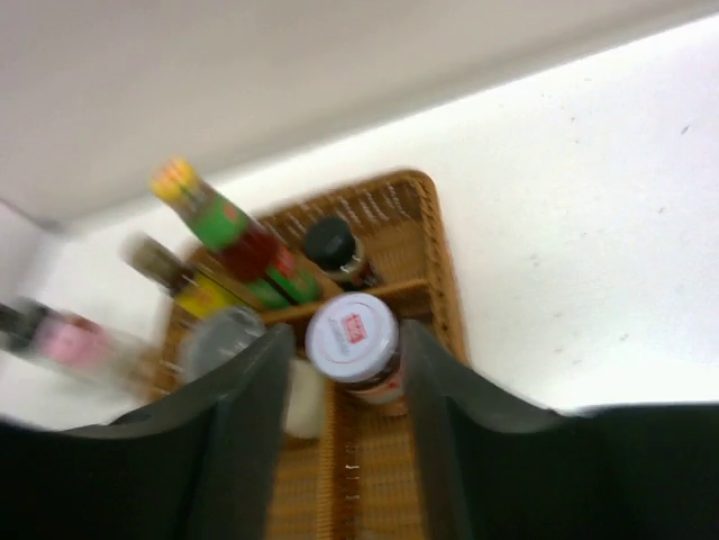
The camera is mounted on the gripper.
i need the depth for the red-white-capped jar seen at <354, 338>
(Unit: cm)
The red-white-capped jar seen at <354, 338> sits about 29.2 cm away.
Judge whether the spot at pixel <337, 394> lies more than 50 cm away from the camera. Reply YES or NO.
NO
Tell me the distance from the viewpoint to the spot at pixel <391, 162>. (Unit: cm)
Close to 51.8 cm.
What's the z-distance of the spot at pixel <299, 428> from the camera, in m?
Close to 0.348 m.
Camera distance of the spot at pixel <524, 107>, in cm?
Somewhere near 47.6 cm.
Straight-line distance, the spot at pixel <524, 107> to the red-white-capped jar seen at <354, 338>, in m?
Straight line: 0.341 m.
